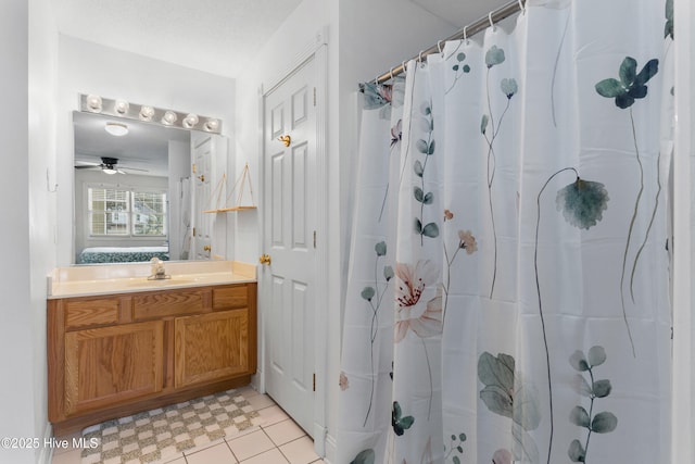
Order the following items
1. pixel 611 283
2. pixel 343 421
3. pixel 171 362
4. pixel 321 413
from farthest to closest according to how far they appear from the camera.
pixel 171 362, pixel 321 413, pixel 343 421, pixel 611 283

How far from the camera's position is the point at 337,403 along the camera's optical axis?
165 cm

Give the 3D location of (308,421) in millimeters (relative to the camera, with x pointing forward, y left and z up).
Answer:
(1889, 221, -1084)

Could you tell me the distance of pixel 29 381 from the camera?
1.37m

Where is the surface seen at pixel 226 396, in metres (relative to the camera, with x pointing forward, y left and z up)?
(2.35, 0.86, -1.17)

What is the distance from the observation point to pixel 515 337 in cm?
102

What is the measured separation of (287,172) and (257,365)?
4.70 feet

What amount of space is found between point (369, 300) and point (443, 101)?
88 cm

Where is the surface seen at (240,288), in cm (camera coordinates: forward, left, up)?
(240, 78, -41)

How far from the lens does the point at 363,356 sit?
1443 millimetres

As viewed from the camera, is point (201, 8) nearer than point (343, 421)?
No

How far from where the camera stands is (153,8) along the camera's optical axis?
6.38 feet

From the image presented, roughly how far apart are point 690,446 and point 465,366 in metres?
0.71

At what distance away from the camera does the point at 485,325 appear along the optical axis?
1.14 metres

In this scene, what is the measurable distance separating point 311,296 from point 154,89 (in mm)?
2062

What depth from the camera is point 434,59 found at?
131 centimetres

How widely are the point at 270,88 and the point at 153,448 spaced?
2255 mm

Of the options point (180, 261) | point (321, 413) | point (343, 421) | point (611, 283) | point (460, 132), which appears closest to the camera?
point (611, 283)

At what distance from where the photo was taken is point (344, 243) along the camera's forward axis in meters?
1.66

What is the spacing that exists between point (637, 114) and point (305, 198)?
1.46 metres

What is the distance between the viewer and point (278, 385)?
7.24ft

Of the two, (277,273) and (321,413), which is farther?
(277,273)
